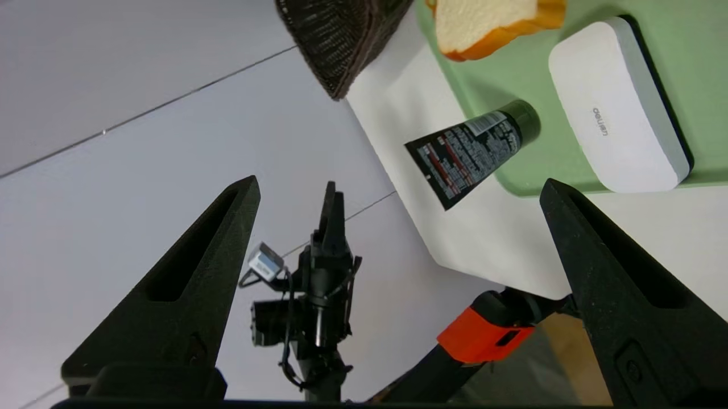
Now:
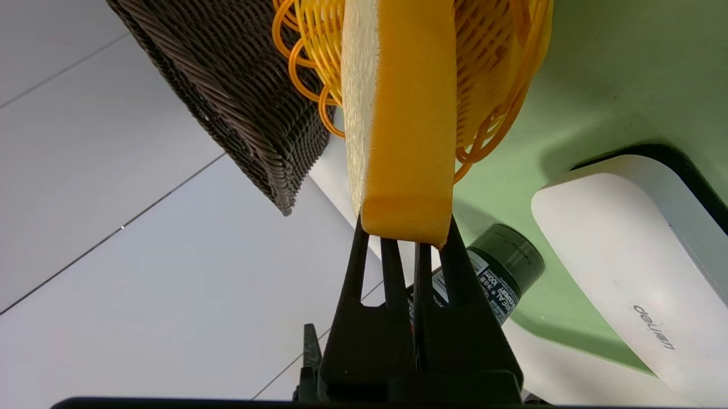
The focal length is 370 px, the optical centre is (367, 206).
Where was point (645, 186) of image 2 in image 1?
[613, 25]
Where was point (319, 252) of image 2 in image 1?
[338, 161]
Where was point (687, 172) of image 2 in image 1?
[635, 31]
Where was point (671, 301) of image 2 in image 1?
[612, 96]
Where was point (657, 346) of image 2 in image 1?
[600, 136]
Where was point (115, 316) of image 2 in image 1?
[159, 175]
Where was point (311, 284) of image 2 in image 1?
hidden
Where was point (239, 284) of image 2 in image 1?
[267, 172]
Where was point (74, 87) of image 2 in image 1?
out of view
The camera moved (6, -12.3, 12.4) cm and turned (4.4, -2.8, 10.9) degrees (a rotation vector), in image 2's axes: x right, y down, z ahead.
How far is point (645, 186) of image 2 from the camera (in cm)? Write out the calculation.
Same point in image 1: (613, 25)
Lens distortion: small
With the camera's turn undone = (613, 25) rotated by (-4.4, 2.8, -10.9) degrees = (593, 10)
Disparity in y = 10 - 186 = -176 px
Pixels from centre = 10 - 206 = -196 px
Depth = (focal length * move down - pixels from centre * move ahead) / disparity = (370 * (-12.3) - (-196) * 12.4) / (-176) = (-4551 - (-2430.4)) / (-176) = -2120.6 / (-176) = 12.0 cm
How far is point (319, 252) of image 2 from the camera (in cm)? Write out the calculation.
Same point in image 1: (338, 161)
Lens distortion: small
With the camera's turn undone = (338, 161) rotated by (-4.4, 2.8, -10.9) degrees = (351, 194)
Disparity in y = 194 - 252 = -58 px
Pixels from centre = 194 - 206 = -12 px
Depth = (focal length * move down - pixels from centre * move ahead) / disparity = (370 * (-12.3) - (-12) * 12.4) / (-58) = (-4551 - (-148.8)) / (-58) = -4402.2 / (-58) = 75.9 cm
